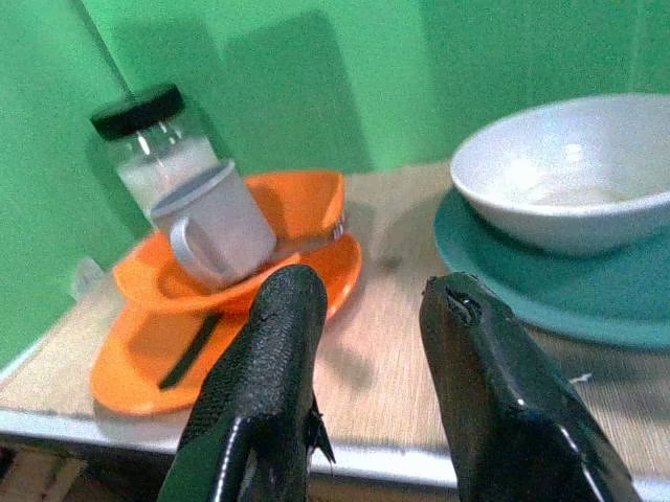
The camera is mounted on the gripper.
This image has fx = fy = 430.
the mug at (215, 225)/the teal plate at (628, 287) farther from lens = mug
measured distance the surface at (611, 17) to the mug at (215, 225) (millimetres) = 350
the surface at (198, 42) ↔ the teal plate at (628, 287) distance (millimetres) = 436
depth at the orange plate at (135, 362) (millimetres) = 315
camera depth of the orange bowl at (305, 204) (millimetres) = 369
